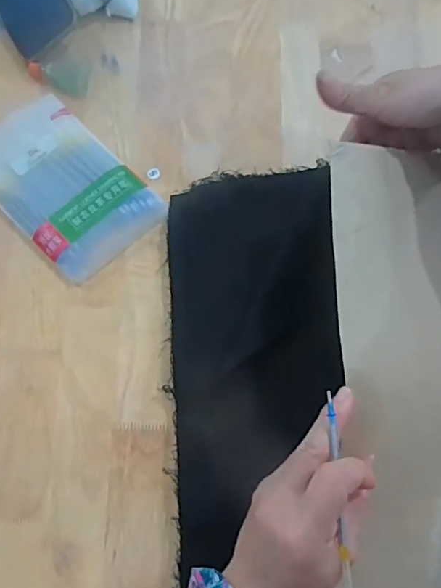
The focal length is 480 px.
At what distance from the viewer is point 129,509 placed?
0.370 m

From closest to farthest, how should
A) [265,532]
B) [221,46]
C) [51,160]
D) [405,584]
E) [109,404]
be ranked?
[265,532] < [405,584] < [109,404] < [51,160] < [221,46]

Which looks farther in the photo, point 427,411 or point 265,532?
point 427,411

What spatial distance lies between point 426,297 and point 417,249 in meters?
0.035

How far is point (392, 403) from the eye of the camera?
0.321m

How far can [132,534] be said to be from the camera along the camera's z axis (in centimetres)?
36.4

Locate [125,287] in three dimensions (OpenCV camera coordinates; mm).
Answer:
(-85, -5, 426)

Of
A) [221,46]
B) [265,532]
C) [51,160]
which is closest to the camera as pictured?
[265,532]

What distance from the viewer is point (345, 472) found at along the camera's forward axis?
26.2 cm

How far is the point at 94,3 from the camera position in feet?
1.613

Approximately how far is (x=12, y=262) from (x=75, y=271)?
0.061 m

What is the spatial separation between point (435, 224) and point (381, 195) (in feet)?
0.171

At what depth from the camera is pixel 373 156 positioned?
35.8 cm

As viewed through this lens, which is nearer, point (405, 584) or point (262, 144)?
point (405, 584)

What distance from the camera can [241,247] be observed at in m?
0.410

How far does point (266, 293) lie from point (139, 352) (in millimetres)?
120

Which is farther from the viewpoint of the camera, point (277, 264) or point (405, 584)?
point (277, 264)

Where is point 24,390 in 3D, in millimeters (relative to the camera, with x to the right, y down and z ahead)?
(-167, 82, 393)

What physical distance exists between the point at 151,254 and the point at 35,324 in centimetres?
12.1

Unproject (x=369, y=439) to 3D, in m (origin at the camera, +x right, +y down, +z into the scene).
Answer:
(0.094, 0.092, 0.307)

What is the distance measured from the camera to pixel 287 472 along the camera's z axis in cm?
28.1

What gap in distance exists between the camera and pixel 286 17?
52.8 cm

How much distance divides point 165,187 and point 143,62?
0.486 feet
